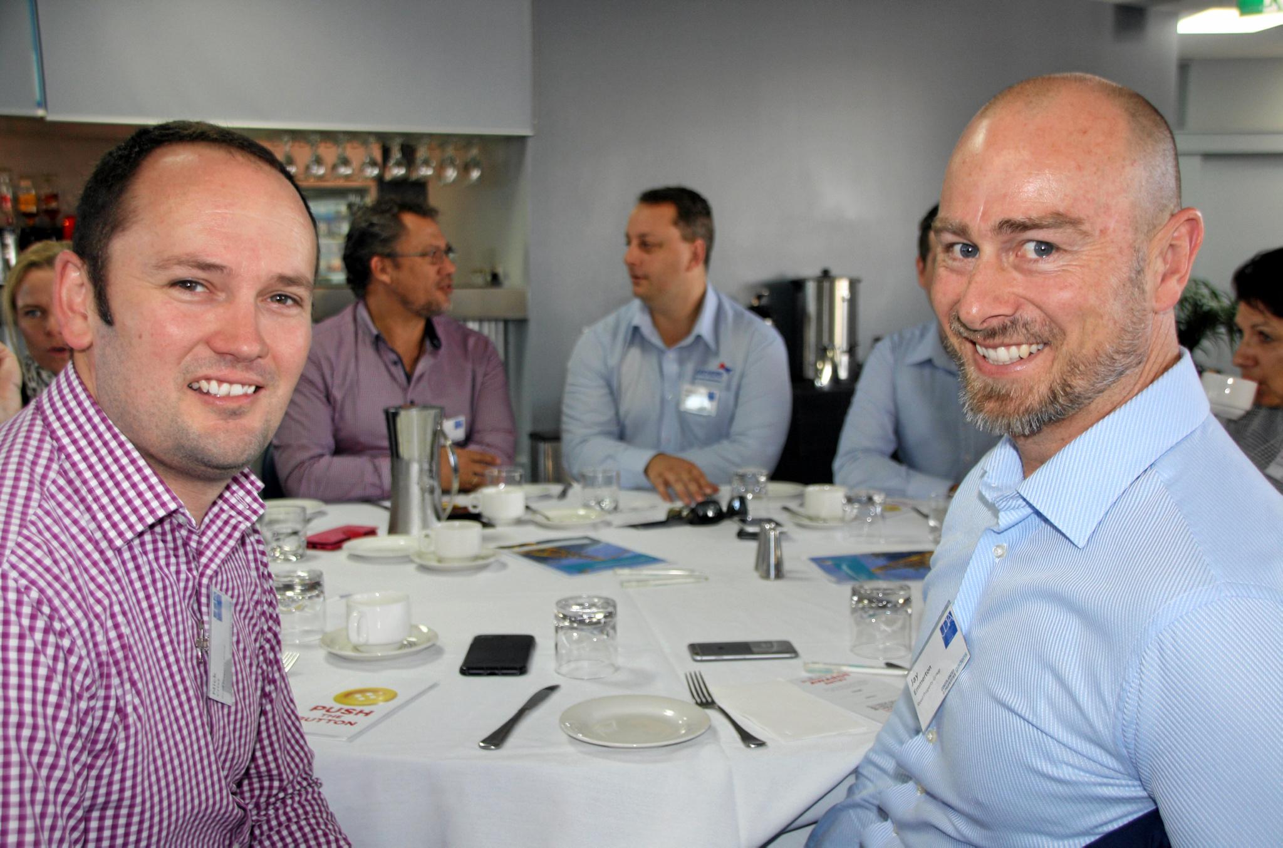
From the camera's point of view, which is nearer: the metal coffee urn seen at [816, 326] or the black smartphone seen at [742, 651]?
the black smartphone
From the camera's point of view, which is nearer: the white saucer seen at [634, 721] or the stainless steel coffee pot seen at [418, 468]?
the white saucer
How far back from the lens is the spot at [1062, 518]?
~139.8 cm
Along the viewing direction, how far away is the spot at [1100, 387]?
~144.9 cm
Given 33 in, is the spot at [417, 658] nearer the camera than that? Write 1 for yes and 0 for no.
0
